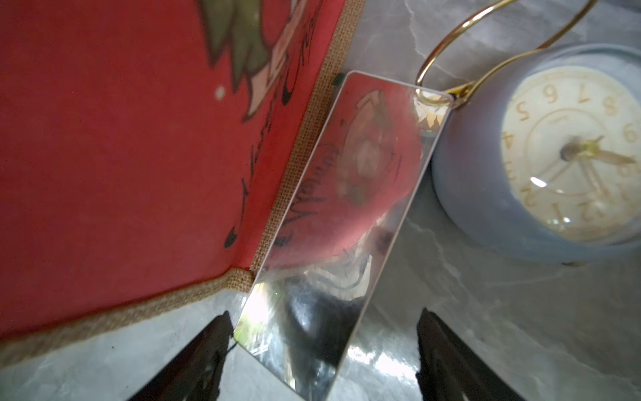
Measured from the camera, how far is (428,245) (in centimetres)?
13.6

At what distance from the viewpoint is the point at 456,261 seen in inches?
5.25

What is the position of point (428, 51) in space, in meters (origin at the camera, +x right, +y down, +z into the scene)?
(0.071, -0.089, 0.145)

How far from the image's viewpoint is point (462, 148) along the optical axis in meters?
0.10

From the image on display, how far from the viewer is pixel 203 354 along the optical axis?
0.260ft

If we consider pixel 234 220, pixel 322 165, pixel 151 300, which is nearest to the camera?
pixel 151 300

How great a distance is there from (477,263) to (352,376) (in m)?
0.10

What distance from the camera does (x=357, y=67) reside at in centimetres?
15.0

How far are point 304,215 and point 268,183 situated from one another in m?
0.03

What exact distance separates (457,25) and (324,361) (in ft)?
0.66

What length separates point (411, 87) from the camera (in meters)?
0.12

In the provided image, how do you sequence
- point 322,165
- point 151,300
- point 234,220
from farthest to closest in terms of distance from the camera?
1. point 322,165
2. point 234,220
3. point 151,300

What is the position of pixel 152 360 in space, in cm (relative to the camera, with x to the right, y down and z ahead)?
(-10.9, 9.8, 14.6)

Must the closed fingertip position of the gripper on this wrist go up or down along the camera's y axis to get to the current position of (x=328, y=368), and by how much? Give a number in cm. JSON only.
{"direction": "down", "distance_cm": 2.4}

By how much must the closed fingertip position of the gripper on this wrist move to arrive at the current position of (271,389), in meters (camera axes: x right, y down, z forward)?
(-0.030, 0.058, 0.042)

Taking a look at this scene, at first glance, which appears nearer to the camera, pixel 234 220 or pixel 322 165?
pixel 234 220

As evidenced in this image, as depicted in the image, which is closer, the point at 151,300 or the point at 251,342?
the point at 151,300

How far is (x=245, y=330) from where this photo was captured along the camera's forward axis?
4.58 inches

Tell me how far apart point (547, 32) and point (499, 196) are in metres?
0.13

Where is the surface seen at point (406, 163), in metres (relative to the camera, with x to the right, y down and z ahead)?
(0.044, -0.017, 0.114)

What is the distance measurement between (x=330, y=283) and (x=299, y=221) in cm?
3.5

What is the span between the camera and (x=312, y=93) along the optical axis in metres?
0.15

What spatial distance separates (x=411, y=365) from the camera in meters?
0.13

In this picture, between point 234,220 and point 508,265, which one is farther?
point 508,265

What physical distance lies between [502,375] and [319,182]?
144mm

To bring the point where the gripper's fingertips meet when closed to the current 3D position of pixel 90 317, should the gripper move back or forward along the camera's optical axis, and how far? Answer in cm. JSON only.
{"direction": "back", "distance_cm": 3.4}

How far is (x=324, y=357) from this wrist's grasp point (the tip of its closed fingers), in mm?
23
